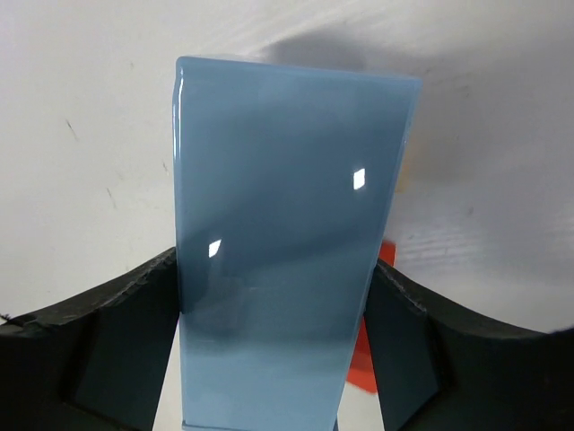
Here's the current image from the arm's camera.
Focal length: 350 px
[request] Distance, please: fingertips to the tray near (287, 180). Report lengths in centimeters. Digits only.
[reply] 4.9
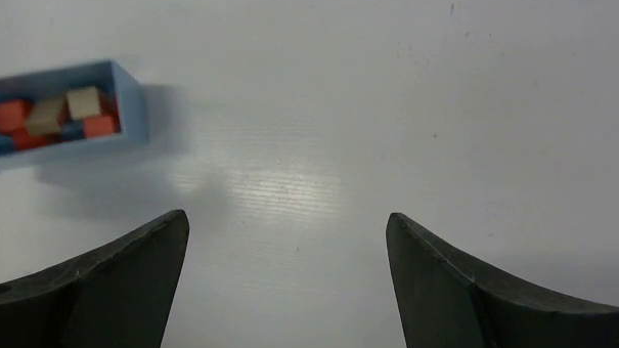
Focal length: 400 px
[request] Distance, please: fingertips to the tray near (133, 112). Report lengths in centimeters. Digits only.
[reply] 31.3
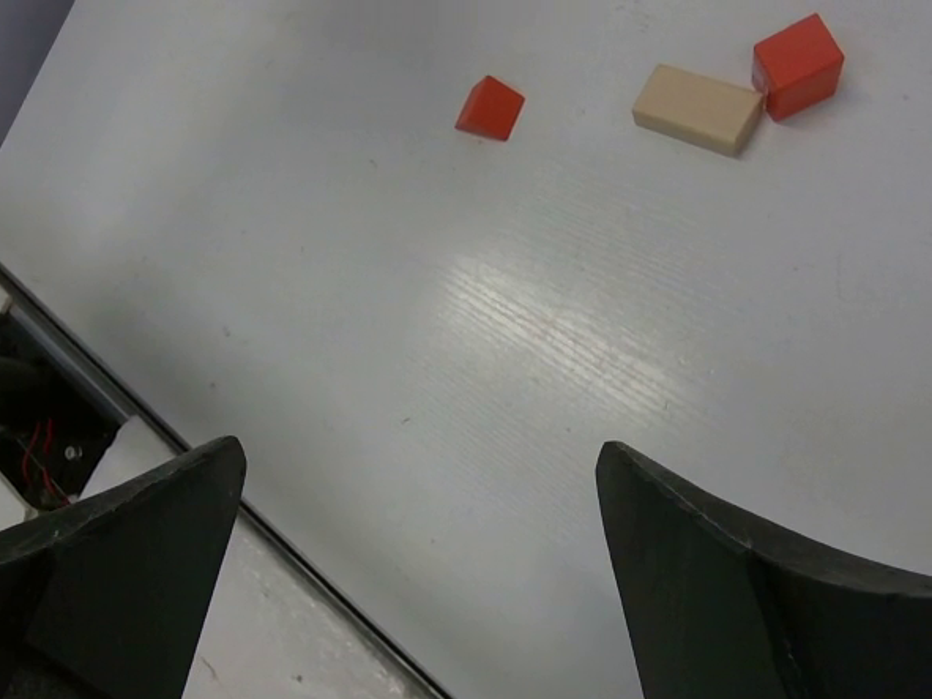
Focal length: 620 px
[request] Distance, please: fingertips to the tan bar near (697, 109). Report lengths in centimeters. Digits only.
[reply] 26.5
